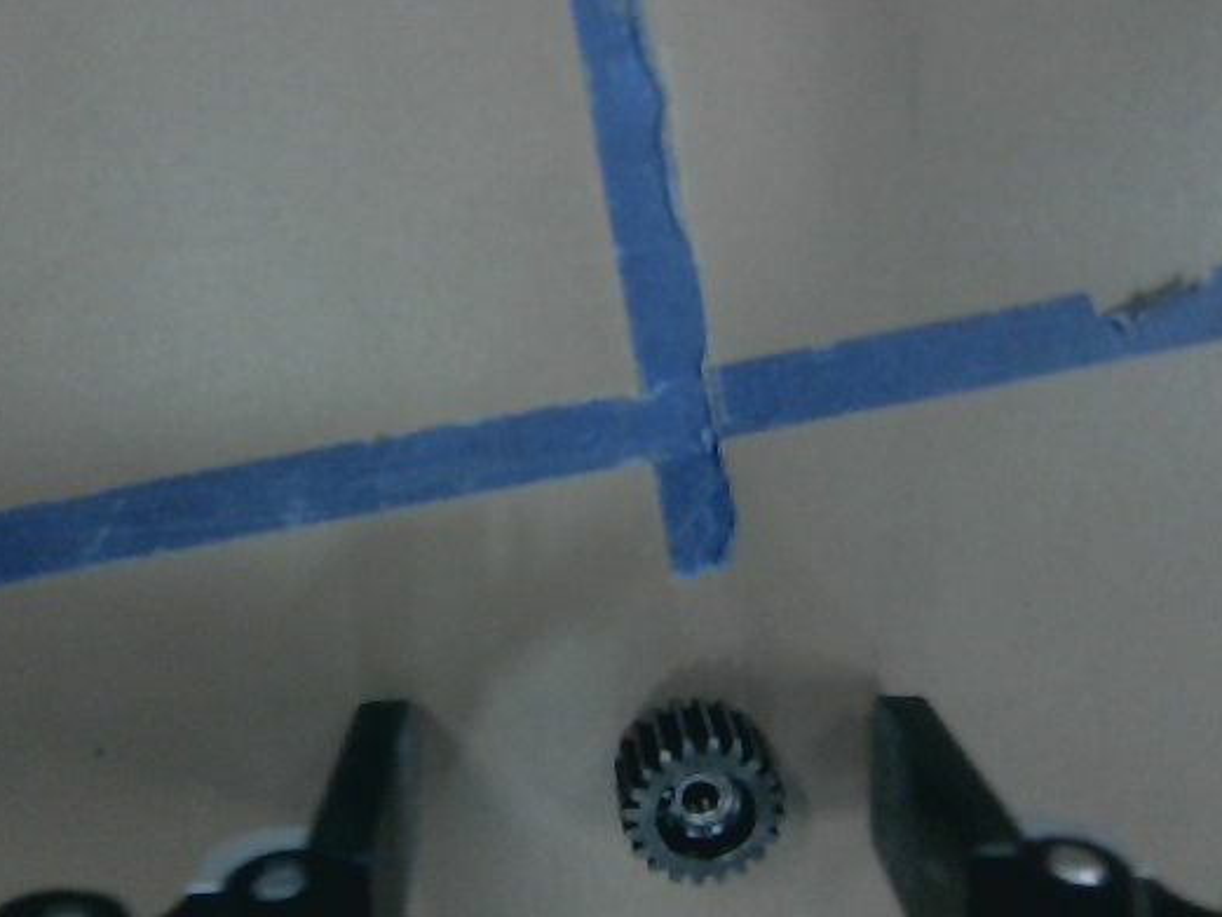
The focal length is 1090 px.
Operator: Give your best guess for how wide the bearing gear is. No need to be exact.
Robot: I'd put it at 2 centimeters.
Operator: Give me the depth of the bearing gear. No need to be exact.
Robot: Roughly 14 centimeters from the viewpoint.
